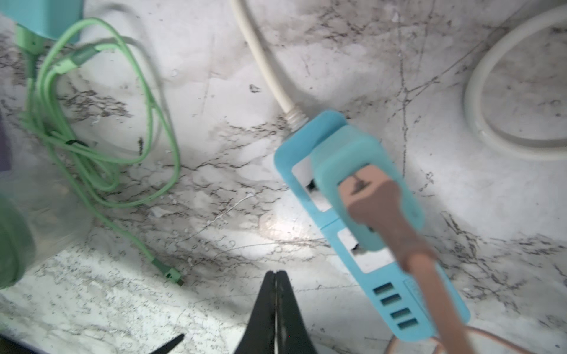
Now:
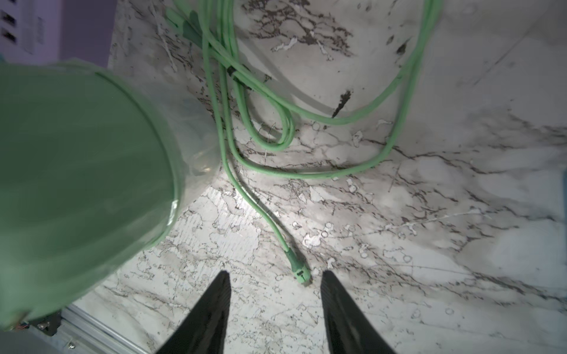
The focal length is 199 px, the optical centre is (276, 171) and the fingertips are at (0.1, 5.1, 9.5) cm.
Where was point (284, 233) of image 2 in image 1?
[149, 248]
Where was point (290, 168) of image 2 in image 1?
[133, 198]
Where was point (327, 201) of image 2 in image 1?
[165, 215]
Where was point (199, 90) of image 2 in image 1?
[64, 162]
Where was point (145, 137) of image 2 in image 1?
out of view
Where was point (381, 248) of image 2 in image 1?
[213, 240]
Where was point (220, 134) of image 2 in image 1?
[79, 190]
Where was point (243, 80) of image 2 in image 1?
[77, 150]
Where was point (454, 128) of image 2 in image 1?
[206, 143]
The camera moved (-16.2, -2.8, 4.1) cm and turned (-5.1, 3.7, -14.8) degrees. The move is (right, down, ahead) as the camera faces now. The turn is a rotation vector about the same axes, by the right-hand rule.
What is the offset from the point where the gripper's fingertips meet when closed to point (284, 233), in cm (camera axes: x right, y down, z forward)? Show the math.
Match in image 1: (149, 248)
Lens distortion: small
Without the rotation = (149, 248) rotated by (5.1, -3.7, 14.8) degrees = (120, 195)
Parallax in x = 120 - 284 = -164 px
Pixels from centre = 120 - 276 = -156 px
Depth = (focal length × move right - pixels from centre × move ahead) / parallax = (199 × (-16.2) - (-156) × 4.1) / (-164) = (-3223.8 - (-639.6)) / (-164) = -2584.2 / (-164) = 15.8 cm
Right of the camera ≈ 0.7 cm
Down from the camera ≈ 4.5 cm
From the fingertips = (right, down, depth) - fingertips = (0.7, 4.5, 15.8) - (0.1, 5.1, 9.5) = (0.6, -0.6, 6.3) cm
Between the fingers? no
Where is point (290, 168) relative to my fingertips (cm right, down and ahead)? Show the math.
Match in image 1: (133, 198)
Lens distortion: small
Without the rotation = (133, 198) rotated by (5.1, -3.7, 14.8) degrees = (113, 140)
Parallax in x = 113 - 290 = -177 px
Pixels from centre = 113 - 276 = -163 px
Depth = (focal length × move right - pixels from centre × move ahead) / parallax = (199 × (-16.2) - (-163) × 4.1) / (-177) = (-3223.8 - (-668.3)) / (-177) = -2555.5 / (-177) = 14.4 cm
Right of the camera = (x - centre x) × depth / focal length = (290 - 276) × 14.4 / 199 = 1.0 cm
Down from the camera = (y - centre y) × depth / focal length = (168 - 171) × 14.4 / 199 = -0.2 cm
From the fingertips = (right, down, depth) - fingertips = (1.0, -0.2, 14.4) - (0.1, 5.1, 9.5) = (0.9, -5.3, 4.9) cm
Between the fingers? no
